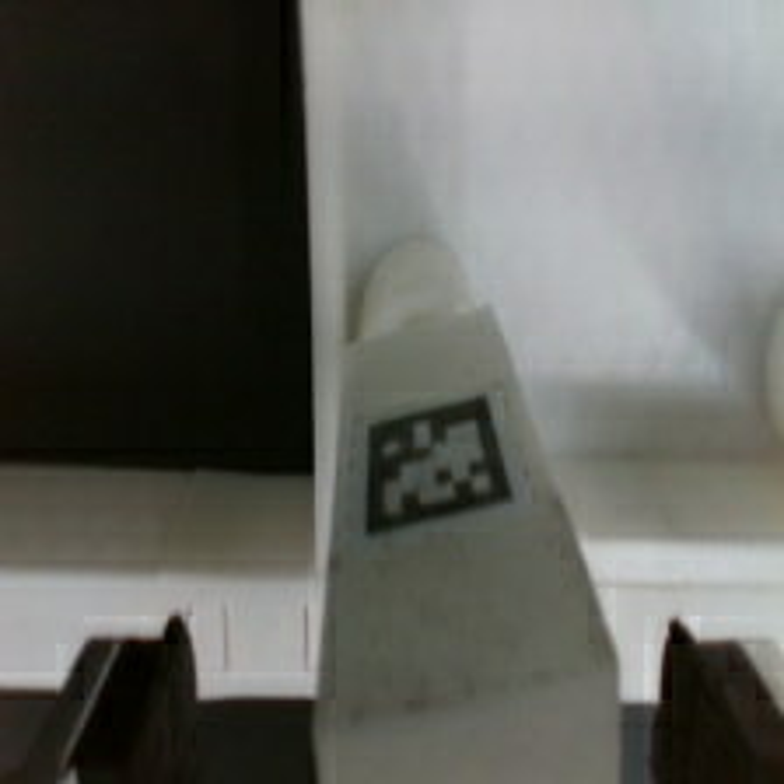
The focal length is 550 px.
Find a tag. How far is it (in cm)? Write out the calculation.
Position in the image: (435, 463)
Edge pixels: (368, 479), (497, 447)
Size in pixels = √((497 − 368)² + (479 − 447)²) = 133 px
Physical size ≈ 2.1 cm
Depth = focal length × physical size / size in pixels = 550 × 2.1 / 133 = 8.7 cm
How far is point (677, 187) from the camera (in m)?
0.15
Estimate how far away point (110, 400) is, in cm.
15.6
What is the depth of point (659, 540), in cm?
14.2
